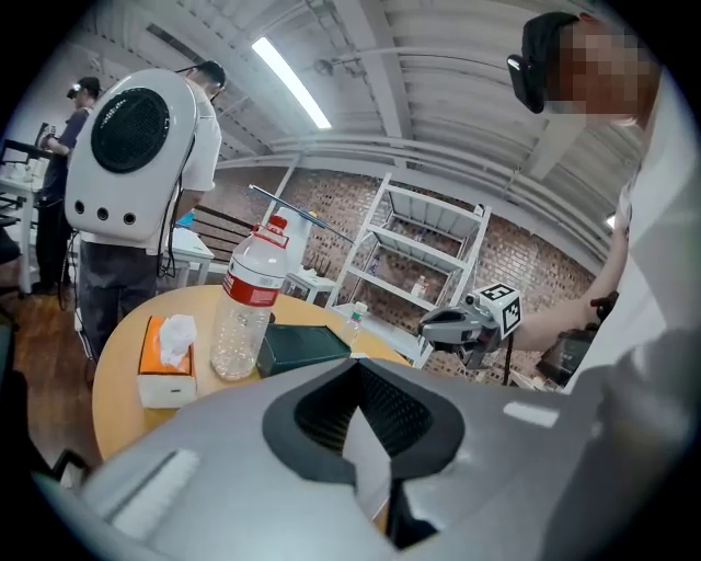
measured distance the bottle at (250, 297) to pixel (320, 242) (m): 2.288
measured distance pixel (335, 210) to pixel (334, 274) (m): 0.956
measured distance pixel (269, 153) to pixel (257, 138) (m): 0.501
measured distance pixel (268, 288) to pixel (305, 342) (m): 0.210
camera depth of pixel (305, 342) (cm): 40.7
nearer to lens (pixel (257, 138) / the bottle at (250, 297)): bottle at (250, 297)
